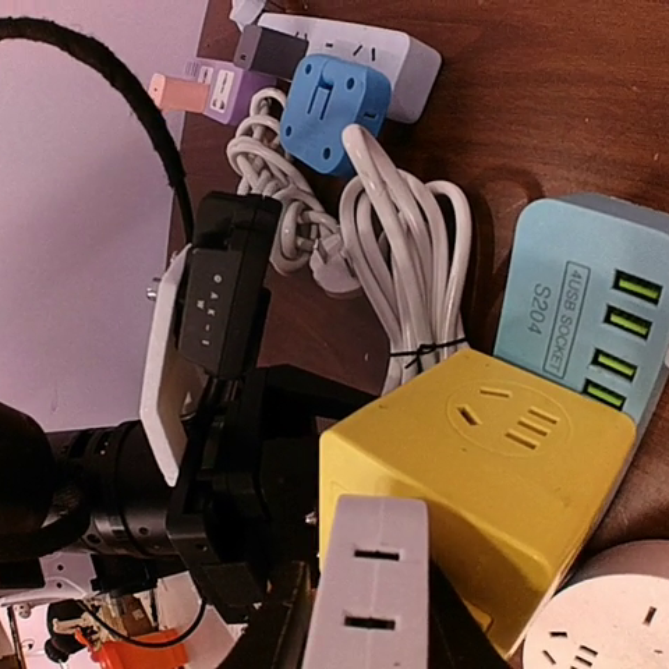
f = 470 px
Prompt: Compute the offset of the teal power strip from the fingertips (where they meet when closed) in the camera frame, x right, y down, z forward, in metres.
Response: (0.063, -0.070, 0.017)

